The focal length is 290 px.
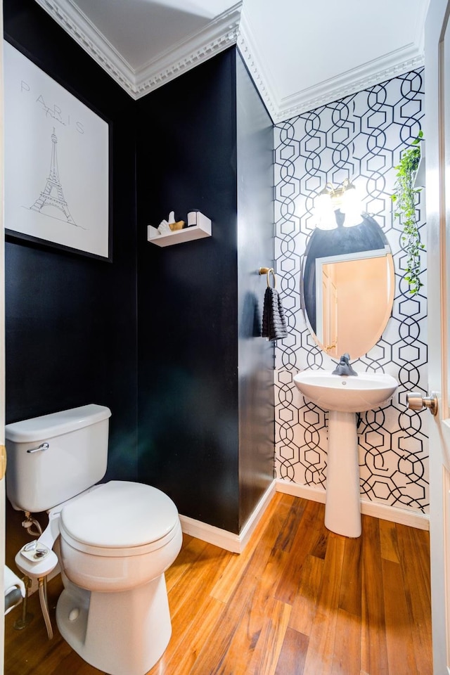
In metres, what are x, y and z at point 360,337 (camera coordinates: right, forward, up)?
(0.81, 1.71, 0.00)

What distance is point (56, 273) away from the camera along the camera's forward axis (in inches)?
51.8

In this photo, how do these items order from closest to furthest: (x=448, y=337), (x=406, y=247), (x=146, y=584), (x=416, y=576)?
(x=448, y=337) → (x=146, y=584) → (x=416, y=576) → (x=406, y=247)

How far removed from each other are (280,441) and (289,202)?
1.60 m

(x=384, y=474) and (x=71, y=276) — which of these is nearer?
(x=71, y=276)

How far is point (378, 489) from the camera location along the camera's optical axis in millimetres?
1677

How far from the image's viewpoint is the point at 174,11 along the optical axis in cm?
134

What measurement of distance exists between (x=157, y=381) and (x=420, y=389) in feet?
4.79

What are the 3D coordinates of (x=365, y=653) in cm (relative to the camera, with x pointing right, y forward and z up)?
(50, 100, -111)

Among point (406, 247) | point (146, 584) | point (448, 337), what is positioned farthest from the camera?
point (406, 247)

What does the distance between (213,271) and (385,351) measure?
1082mm

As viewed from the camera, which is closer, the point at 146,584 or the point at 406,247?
the point at 146,584

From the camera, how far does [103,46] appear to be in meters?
1.48

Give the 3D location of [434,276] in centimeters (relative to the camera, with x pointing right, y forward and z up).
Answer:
(55, 75, 16)

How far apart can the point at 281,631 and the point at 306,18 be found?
2.68 metres

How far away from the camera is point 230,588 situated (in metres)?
1.26

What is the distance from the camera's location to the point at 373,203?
65.6 inches

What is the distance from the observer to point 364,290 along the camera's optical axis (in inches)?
67.2

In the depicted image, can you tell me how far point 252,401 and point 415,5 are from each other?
6.73ft

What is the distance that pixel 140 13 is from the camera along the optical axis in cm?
135

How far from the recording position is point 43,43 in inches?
49.6

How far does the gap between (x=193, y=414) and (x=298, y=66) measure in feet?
6.74
